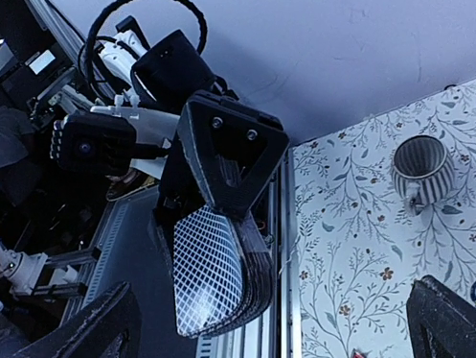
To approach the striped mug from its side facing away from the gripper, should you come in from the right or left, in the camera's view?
right
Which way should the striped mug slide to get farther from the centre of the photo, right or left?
right
